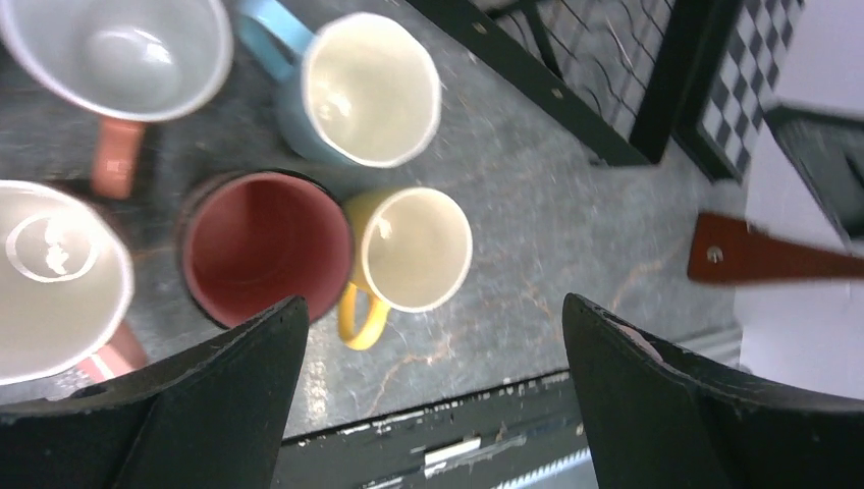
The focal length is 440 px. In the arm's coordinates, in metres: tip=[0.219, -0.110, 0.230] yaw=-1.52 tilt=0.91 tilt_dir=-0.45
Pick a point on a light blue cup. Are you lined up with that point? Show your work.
Light blue cup: at (358, 92)
Where the gripper would land, going straight down: (283, 243)
Error right in the picture ≈ 0.054 m
Error up in the picture ≈ 0.112 m
Picture right, in the arm's axes = (cos(yaw), sin(yaw)) = (cos(-1.52), sin(-1.52)) = (0.051, -0.999)
Picture up, in the arm's axes = (-sin(yaw), cos(yaw)) = (0.999, 0.051)
Move = error right * picture right + error up * picture up = 0.054 * (0.051, -0.999) + 0.112 * (0.999, 0.051) = (0.115, -0.048) m
Goal = tip + move = (0.219, -0.110) + (0.115, -0.048) = (0.334, -0.158) m
Length of the move = sqrt(0.115^2 + (-0.048)^2) = 0.125 m
Lined up (within 0.02 m)? 0.125 >= 0.02, so no
